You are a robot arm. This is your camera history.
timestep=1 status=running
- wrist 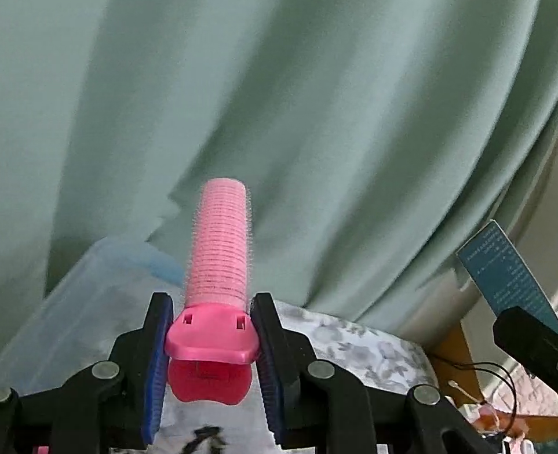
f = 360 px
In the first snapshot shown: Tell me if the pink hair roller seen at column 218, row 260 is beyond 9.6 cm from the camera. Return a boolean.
True
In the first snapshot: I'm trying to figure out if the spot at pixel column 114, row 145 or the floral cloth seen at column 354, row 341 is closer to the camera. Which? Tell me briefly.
The spot at pixel column 114, row 145 is closer.
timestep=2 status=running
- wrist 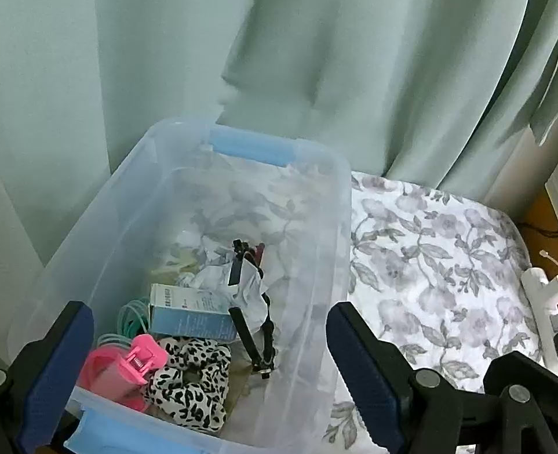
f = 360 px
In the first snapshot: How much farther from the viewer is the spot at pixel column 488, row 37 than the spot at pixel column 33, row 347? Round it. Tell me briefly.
Approximately 16 cm.
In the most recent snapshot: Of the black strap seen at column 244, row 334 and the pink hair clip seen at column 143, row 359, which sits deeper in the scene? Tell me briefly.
The black strap sits farther back.
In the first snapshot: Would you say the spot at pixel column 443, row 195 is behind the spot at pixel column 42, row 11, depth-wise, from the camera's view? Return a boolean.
True
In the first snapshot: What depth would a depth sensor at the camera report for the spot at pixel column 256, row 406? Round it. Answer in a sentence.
The spot at pixel column 256, row 406 sits about 44 cm away.
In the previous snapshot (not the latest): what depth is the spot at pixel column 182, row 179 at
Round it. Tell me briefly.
Maybe 52 cm.
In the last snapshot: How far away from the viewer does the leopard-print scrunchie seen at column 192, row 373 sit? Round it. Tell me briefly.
I'd estimate 25 cm.
